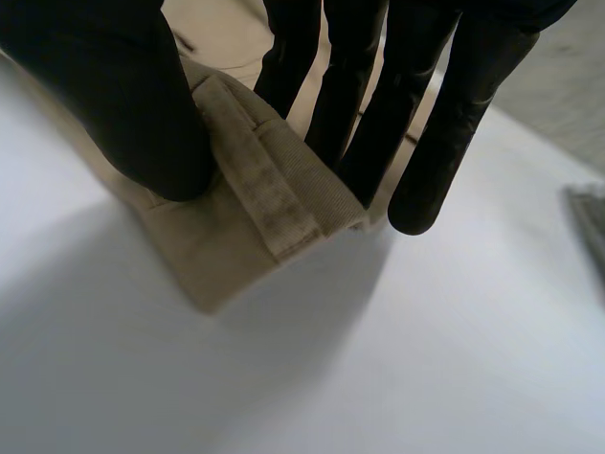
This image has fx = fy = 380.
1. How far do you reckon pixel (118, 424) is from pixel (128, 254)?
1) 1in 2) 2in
2
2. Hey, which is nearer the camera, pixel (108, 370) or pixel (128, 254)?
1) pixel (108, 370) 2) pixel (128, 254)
1
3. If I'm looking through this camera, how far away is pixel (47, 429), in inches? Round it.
3in
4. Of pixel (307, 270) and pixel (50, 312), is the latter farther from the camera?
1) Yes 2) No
2
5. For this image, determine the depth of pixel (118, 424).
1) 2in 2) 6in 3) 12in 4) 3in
4
